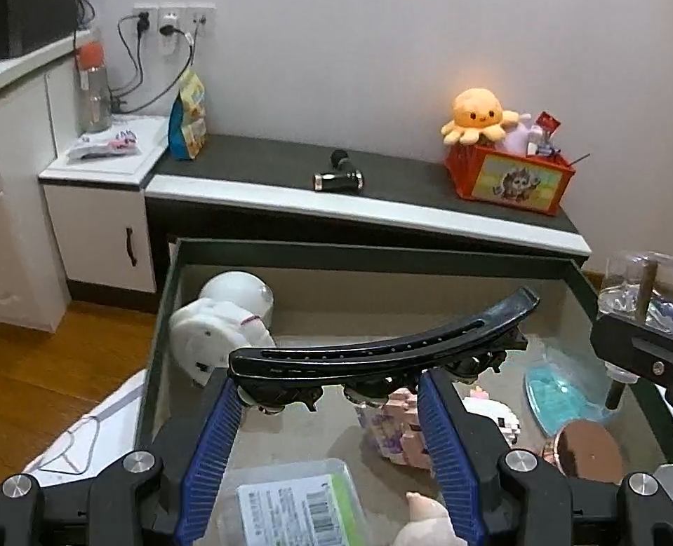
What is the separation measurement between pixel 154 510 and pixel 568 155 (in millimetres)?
1505

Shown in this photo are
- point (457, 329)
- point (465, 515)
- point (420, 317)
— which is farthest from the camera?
point (420, 317)

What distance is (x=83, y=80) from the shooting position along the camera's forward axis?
0.950 meters

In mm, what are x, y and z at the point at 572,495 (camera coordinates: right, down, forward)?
(43, 40, 62)

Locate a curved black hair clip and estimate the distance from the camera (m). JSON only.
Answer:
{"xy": [385, 350], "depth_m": 0.125}

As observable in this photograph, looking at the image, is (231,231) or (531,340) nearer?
(531,340)

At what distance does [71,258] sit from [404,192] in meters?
0.930

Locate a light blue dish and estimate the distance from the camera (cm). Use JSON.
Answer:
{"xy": [561, 388], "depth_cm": 26.1}

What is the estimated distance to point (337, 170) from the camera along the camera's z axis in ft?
3.633

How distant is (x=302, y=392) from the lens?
0.121 metres

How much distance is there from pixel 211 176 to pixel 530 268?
877mm

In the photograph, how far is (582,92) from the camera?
1119 millimetres

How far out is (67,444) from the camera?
7.27 inches

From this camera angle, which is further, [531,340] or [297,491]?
[531,340]

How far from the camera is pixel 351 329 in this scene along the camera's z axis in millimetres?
278

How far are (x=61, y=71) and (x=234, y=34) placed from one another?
48.4 centimetres

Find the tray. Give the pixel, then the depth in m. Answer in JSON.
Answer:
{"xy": [168, 339], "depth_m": 0.203}

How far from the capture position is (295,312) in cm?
27.3

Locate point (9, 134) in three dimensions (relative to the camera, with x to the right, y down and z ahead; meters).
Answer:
(-0.720, -0.305, 0.717)

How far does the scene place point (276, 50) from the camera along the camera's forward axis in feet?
3.509
